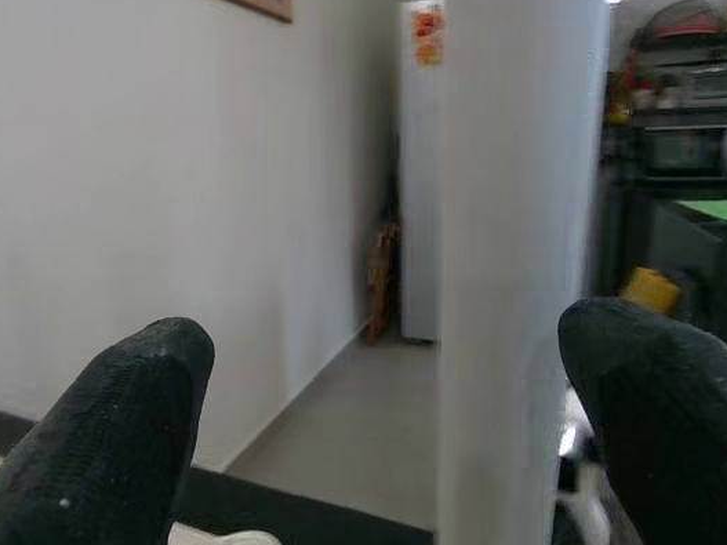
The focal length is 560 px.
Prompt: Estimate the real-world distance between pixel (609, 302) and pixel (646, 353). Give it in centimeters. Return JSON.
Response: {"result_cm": 1.8}

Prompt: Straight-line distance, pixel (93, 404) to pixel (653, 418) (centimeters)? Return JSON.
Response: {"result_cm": 7.1}

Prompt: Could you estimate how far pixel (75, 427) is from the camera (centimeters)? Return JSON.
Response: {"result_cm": 6.7}

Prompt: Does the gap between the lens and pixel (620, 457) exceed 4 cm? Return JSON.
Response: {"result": true}

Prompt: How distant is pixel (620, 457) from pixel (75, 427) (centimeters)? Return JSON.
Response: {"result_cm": 7.2}

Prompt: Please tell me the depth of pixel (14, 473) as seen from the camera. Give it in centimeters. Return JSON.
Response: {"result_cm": 6.1}

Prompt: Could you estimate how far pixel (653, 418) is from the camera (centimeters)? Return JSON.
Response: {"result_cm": 7.3}

